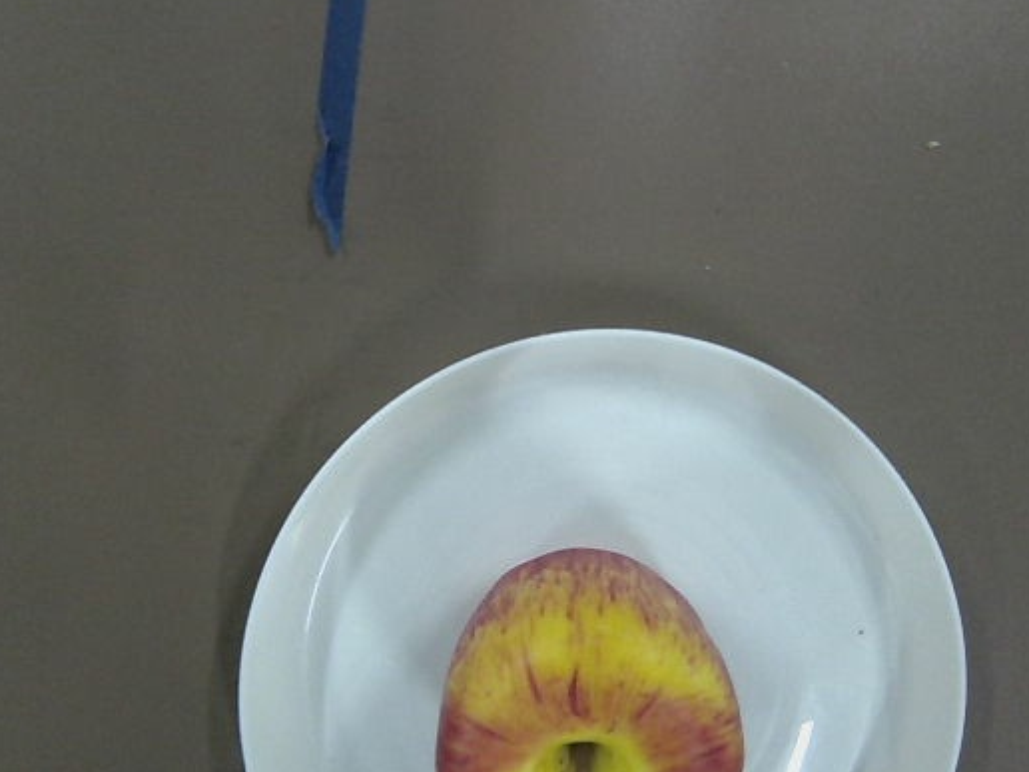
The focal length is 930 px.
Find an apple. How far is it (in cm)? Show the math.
Position in the image: (589, 705)
Endpoints: (445, 696), (734, 696)
Size in pixels = 734 - 445 = 289 px
Physical size ≈ 6.0 cm
Distance = focal length * physical size / size in pixels = 930 * 6.0 / 289 = 19.3 cm
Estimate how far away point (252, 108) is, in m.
0.242
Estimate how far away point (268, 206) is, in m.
0.243
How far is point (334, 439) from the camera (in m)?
0.247
